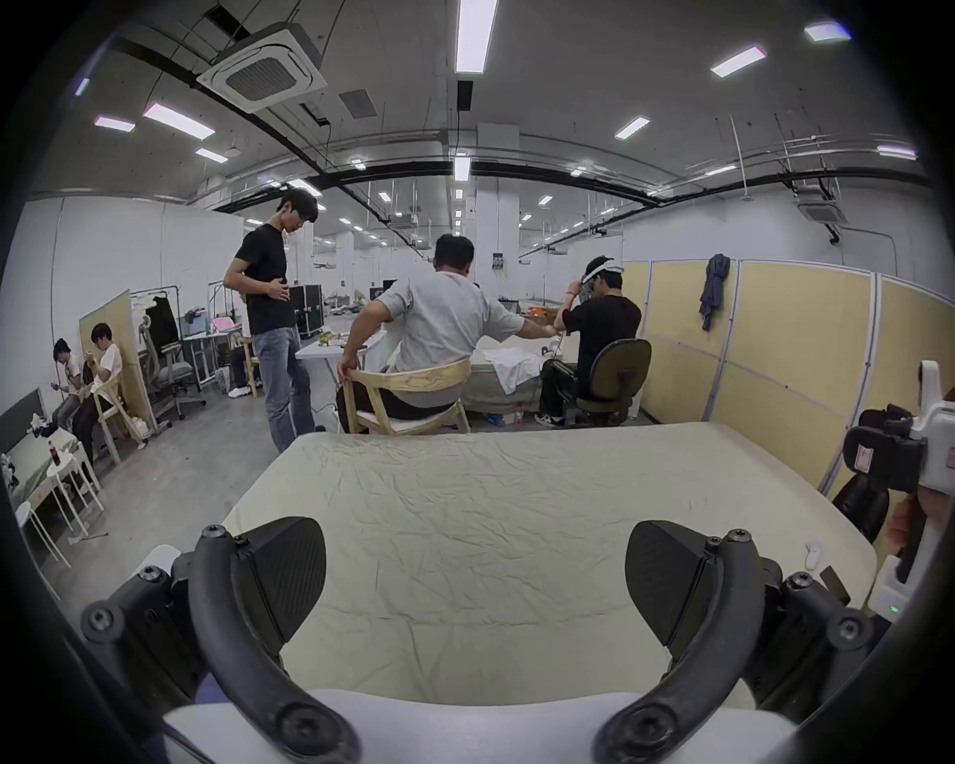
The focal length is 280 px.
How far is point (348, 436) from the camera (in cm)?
99.3
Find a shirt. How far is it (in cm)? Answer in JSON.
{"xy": [449, 314], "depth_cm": 111.9}
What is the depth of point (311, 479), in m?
0.734
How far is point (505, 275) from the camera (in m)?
6.183
